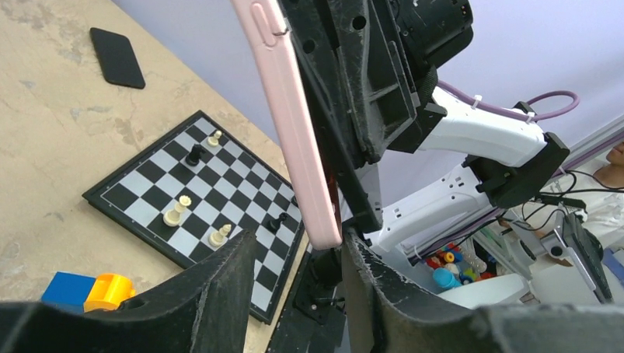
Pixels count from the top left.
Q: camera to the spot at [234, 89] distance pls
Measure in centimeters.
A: 82.1 cm
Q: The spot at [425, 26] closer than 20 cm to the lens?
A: No
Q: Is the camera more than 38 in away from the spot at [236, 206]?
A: No
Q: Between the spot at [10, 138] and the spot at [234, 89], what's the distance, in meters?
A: 0.464 m
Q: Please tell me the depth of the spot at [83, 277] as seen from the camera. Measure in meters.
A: 0.361 m
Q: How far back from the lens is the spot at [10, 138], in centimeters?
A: 43.9 cm
